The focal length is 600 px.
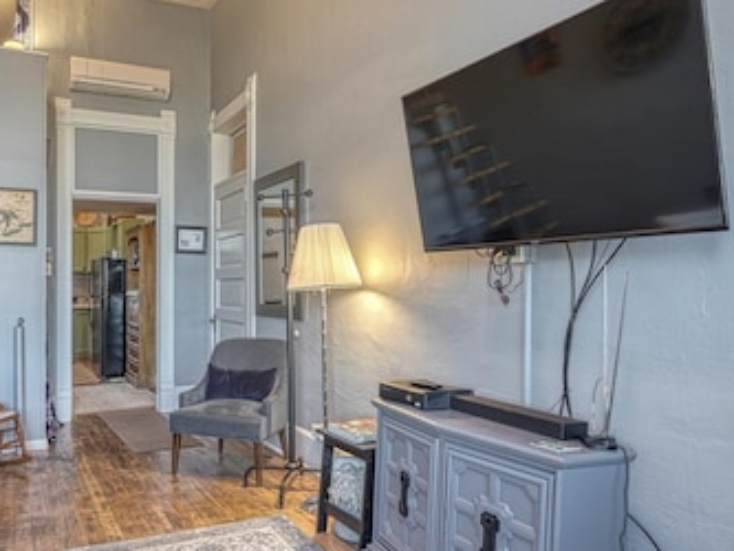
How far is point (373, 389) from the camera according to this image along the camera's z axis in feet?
10.8

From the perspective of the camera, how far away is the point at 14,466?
142 inches

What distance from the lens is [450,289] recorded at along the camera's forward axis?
2793mm

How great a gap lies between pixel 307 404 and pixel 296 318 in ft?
1.92

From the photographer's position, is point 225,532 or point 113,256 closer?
point 225,532

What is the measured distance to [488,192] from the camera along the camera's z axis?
2355 mm

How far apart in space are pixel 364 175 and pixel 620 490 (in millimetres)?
2059

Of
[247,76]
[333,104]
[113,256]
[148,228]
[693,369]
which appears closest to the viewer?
[693,369]

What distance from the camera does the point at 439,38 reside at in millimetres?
2927

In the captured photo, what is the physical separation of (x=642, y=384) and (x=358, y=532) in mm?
1303

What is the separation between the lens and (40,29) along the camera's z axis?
495cm

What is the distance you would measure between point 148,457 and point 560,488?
120 inches

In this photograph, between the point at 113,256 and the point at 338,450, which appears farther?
the point at 113,256

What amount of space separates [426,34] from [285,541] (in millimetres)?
2453

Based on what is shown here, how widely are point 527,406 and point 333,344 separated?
5.04 ft

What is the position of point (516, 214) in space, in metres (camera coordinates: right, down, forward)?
(0.49, -0.20, 2.25)

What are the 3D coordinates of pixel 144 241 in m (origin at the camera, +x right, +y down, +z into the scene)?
(-2.60, -0.40, 6.68)

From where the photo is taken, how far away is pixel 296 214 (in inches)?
161

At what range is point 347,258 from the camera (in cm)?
327

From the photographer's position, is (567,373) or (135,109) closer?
(567,373)

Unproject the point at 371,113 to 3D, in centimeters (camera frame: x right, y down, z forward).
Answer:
(-1, -86, 338)

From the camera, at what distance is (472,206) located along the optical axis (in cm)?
243

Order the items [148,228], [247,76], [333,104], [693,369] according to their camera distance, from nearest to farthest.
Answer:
[693,369], [333,104], [247,76], [148,228]
